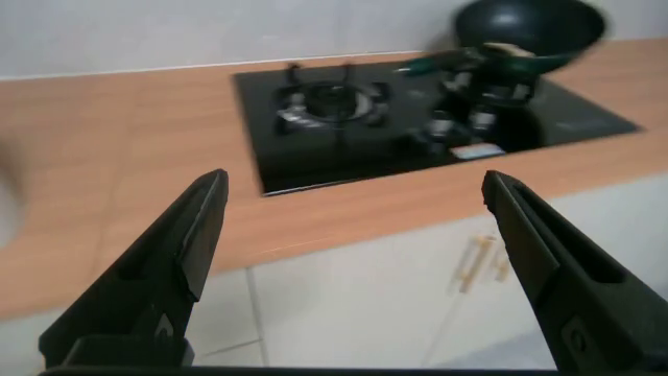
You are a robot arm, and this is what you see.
distance camera to pixel (x=269, y=46) - 76 centimetres.
pixel (x=362, y=239) depth estimate - 40 centimetres.
camera-to-pixel (x=562, y=110) distance - 62 centimetres.
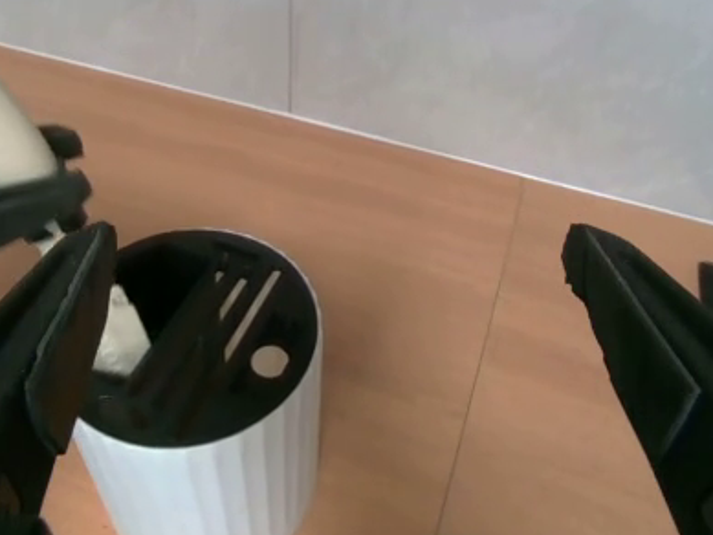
distance camera to pixel (x=477, y=350) - 56 centimetres.
pixel (x=460, y=396) depth estimate - 52 centimetres.
camera-to-pixel (x=149, y=444) distance - 26 centimetres.
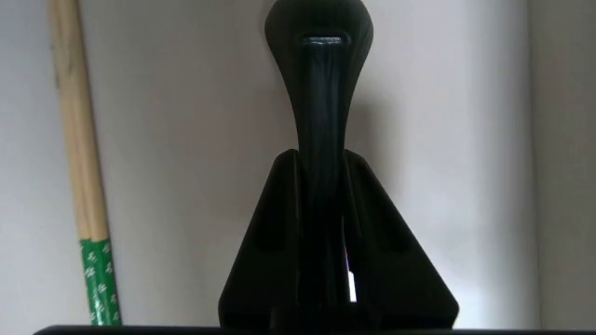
distance camera to pixel (x=235, y=30) - 15 centimetres.
pixel (x=482, y=53) depth estimate - 15 centimetres.
camera-to-pixel (x=52, y=115) distance - 15 centimetres.
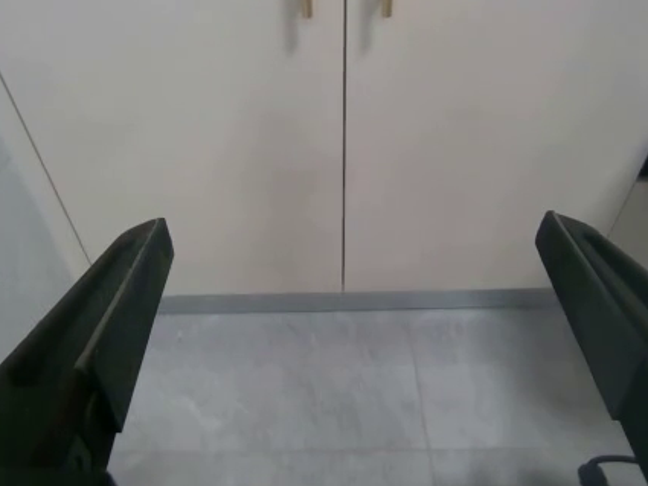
distance camera to pixel (x=340, y=427) - 80 centimetres.
pixel (x=173, y=90) depth estimate - 59 centimetres.
camera-to-pixel (x=319, y=230) distance - 75 centimetres.
